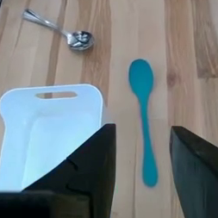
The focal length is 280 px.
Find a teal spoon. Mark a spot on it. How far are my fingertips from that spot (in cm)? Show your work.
Where the fingertips would meet: at (145, 135), depth ≈ 10.9 cm
Teal spoon: at (143, 119), depth ≈ 39.2 cm
Forward = object depth - fingertip depth = 39.2 - 10.9 = 28.3 cm
Right of the fingertips ≈ 2.5 cm
Down from the fingertips ≈ 2.5 cm
Straight-line distance = sqrt(forward^2 + right^2 + down^2) = sqrt(28.3^2 + 2.5^2 + 2.5^2) = 28.5 cm
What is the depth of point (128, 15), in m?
0.480
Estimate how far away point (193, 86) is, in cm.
40.0
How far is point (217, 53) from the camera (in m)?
0.414
